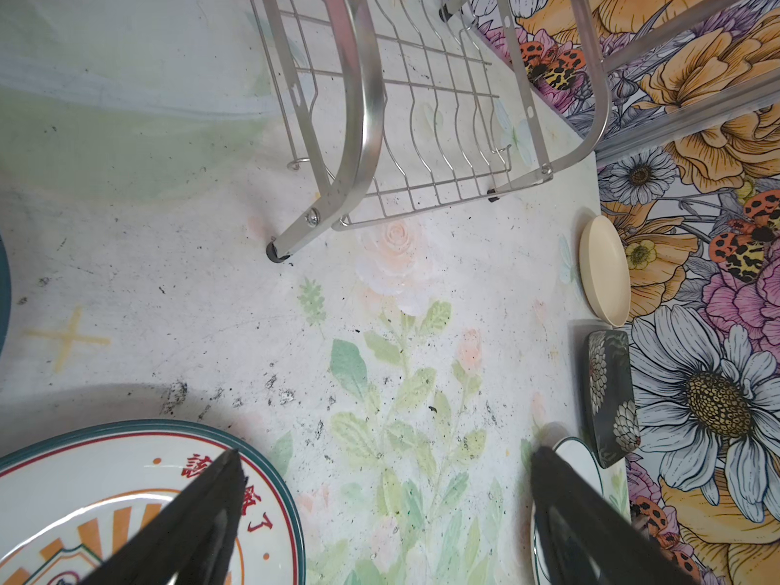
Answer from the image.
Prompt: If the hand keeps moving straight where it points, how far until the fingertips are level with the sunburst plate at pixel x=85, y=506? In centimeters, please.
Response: 4.1 centimeters from the fingertips.

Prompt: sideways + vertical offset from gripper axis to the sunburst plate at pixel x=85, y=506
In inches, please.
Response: The alignment correction needed for the sunburst plate at pixel x=85, y=506 in the end effector's frame is 6.0 inches to the left and 3.2 inches down.

